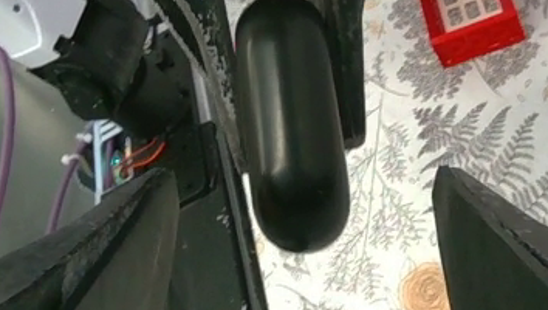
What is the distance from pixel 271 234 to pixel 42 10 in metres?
0.372

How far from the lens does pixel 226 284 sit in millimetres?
510

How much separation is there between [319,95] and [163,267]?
0.053 m

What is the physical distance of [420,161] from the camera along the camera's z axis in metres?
0.475

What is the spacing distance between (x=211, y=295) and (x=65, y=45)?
21.2 cm

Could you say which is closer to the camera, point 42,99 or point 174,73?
point 174,73

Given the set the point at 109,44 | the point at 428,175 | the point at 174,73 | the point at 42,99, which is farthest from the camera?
the point at 42,99

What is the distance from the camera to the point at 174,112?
0.592 m

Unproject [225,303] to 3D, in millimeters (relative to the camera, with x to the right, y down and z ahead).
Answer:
(-35, 107, 503)

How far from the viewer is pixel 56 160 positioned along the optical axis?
2.205 ft

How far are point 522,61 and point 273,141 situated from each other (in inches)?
14.40

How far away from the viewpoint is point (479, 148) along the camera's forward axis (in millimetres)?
457

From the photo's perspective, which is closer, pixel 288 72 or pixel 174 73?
pixel 288 72

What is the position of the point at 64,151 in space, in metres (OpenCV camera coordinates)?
(-0.206, -0.005, 0.673)

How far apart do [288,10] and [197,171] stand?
0.409 metres

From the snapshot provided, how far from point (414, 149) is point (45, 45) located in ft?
0.898

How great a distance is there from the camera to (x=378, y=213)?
18.67 inches

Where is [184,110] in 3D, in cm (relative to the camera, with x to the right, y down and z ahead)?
(-7.9, -4.0, 60.1)

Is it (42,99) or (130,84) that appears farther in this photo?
(42,99)

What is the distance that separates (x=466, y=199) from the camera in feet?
0.389

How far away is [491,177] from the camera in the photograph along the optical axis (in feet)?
1.456

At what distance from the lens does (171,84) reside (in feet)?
1.949

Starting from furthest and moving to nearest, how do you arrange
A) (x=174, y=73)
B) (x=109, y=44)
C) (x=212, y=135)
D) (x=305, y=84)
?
1. (x=174, y=73)
2. (x=212, y=135)
3. (x=109, y=44)
4. (x=305, y=84)
